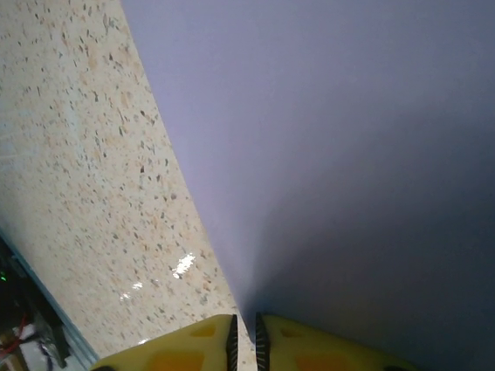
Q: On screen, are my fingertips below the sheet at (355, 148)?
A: Yes
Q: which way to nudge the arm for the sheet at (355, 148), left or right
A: Right
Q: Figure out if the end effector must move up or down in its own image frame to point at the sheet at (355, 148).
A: Up
